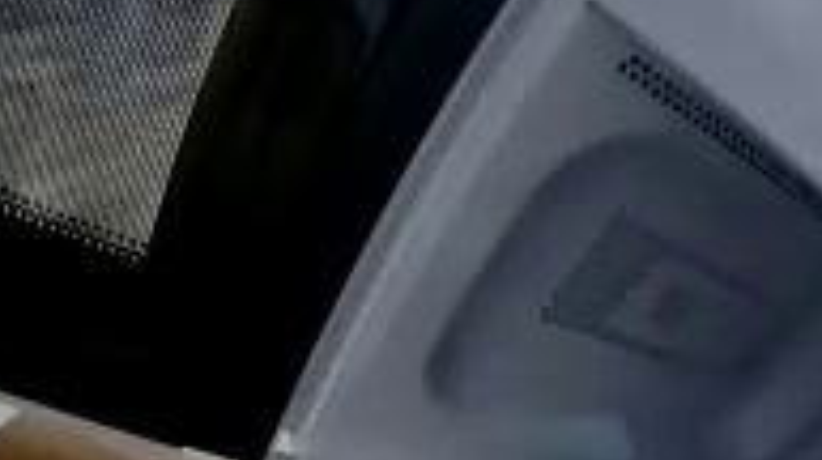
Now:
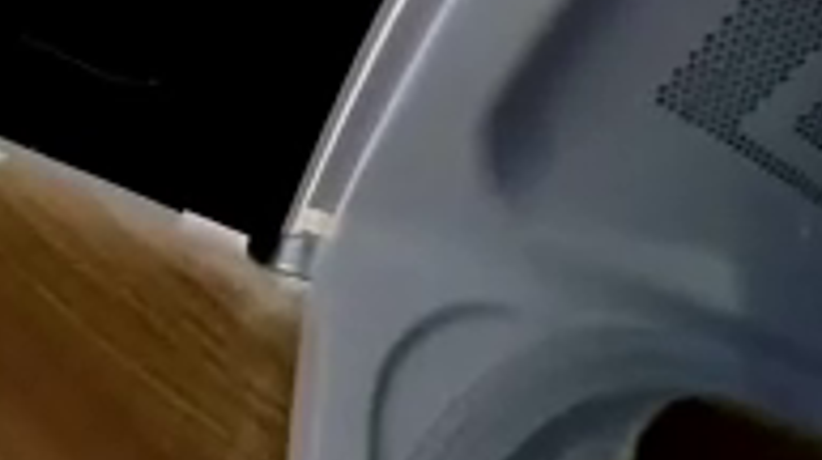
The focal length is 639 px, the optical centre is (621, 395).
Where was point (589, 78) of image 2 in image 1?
[496, 315]
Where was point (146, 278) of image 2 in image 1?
out of view
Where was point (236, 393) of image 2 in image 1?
out of view
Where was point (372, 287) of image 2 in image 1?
out of view
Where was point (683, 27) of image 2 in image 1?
[558, 268]
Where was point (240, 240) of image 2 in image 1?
out of view
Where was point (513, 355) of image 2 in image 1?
out of view
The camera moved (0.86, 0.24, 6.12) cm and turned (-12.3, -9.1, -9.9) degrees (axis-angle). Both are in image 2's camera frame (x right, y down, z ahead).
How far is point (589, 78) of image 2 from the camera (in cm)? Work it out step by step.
Same point in image 1: (496, 315)
Lens distortion: too large to triangulate
Depth by eye ≈ 16.1 cm
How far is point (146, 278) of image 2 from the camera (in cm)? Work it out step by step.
Same point in image 1: out of view, so can't triangulate
Depth by eye ≈ 17.0 cm
